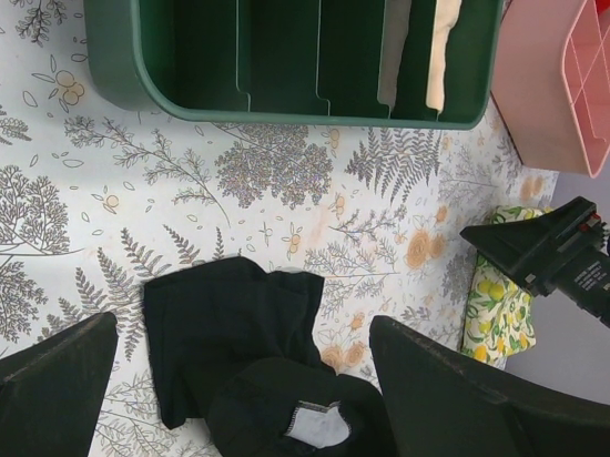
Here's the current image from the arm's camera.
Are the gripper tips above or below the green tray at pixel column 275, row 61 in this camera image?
below

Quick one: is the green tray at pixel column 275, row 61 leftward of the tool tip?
no

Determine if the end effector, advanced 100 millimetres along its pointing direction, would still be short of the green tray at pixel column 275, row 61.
yes

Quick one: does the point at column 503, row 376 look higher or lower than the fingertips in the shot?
lower

